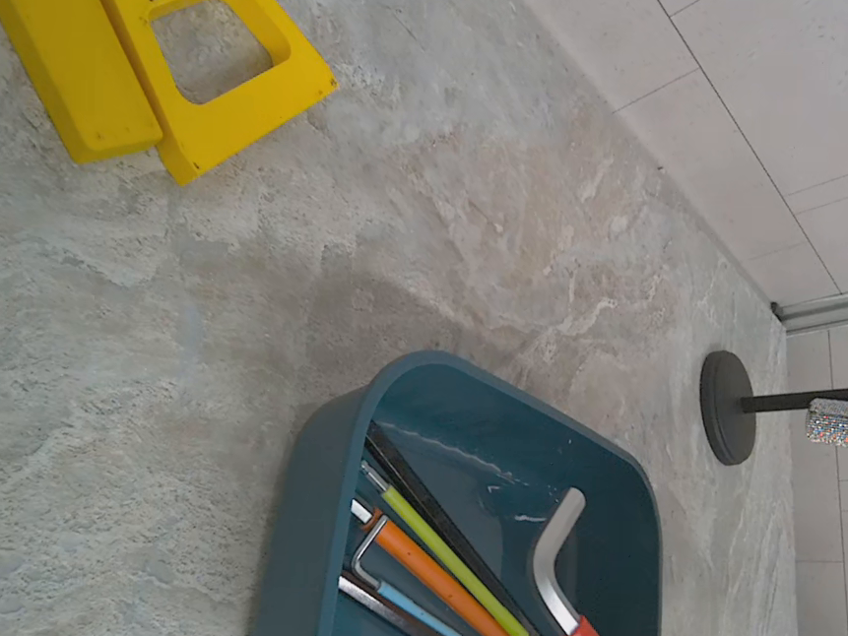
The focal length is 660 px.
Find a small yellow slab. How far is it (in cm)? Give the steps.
Location: (48, 8)
Endpoints: (30, 76), (117, 34)
Size in pixels = √((117 − 30)² + (76 − 34)²) = 97 px
Real size ≈ 3.2 cm
Depth = focal length × real size ÷ size in pixels = 660 × 3.2 ÷ 97 = 21.8 cm
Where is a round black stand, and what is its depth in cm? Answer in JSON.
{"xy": [725, 377], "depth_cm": 67.3}
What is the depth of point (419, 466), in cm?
34.1
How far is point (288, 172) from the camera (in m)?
0.306
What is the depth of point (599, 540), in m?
0.430
